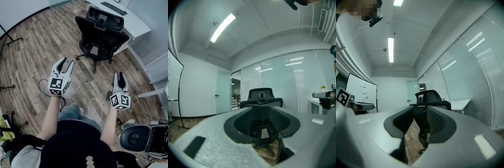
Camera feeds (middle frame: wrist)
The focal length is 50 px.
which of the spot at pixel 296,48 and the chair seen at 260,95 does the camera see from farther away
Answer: the spot at pixel 296,48
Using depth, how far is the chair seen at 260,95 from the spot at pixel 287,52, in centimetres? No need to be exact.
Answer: around 191 cm
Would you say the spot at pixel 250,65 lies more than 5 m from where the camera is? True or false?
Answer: false
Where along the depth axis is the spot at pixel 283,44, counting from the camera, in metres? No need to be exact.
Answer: around 1.41 m
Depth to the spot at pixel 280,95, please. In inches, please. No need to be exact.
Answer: around 52 in
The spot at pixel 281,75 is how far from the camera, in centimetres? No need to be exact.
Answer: around 137 cm
